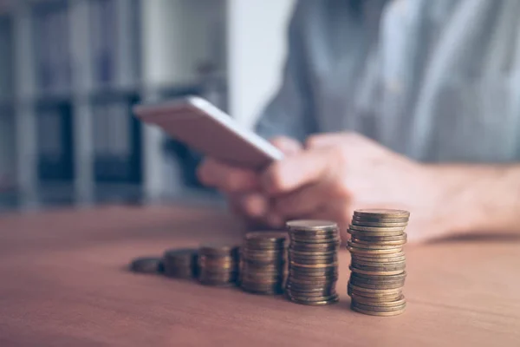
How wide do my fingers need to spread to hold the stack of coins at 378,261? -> about 1.0 inches
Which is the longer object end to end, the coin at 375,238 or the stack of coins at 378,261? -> the stack of coins
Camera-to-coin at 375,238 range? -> about 14.4 inches
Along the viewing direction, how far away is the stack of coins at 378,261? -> about 14.3 inches
